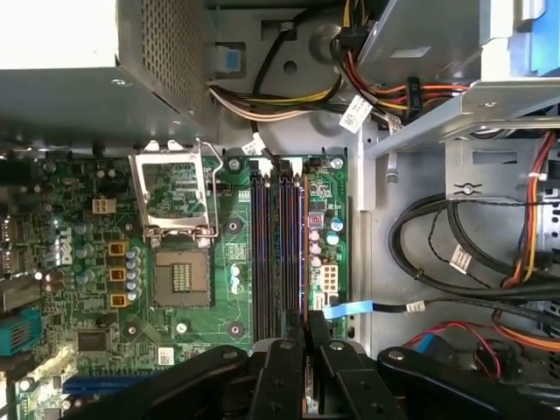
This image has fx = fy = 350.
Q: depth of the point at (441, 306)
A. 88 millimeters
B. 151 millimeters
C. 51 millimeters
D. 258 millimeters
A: D.
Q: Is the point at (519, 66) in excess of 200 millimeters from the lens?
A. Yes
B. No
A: B.
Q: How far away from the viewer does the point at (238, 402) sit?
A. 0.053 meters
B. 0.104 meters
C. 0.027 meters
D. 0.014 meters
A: B.
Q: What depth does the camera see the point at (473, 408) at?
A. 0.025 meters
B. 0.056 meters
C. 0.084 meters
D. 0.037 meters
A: C.
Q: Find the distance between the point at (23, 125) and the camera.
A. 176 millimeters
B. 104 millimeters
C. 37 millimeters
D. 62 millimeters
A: A.
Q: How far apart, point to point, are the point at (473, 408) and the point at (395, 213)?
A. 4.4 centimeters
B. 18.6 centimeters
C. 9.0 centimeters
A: B.
